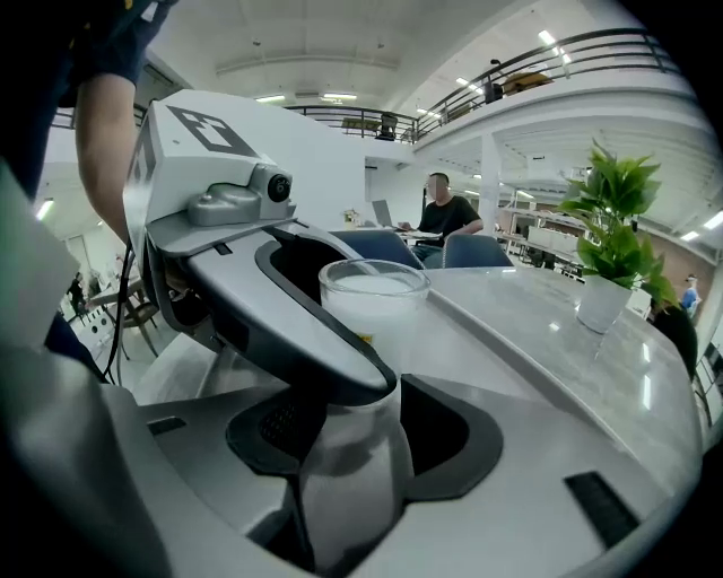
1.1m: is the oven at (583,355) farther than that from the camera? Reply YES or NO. I'd need a view that shows the oven, and this one doesn't.
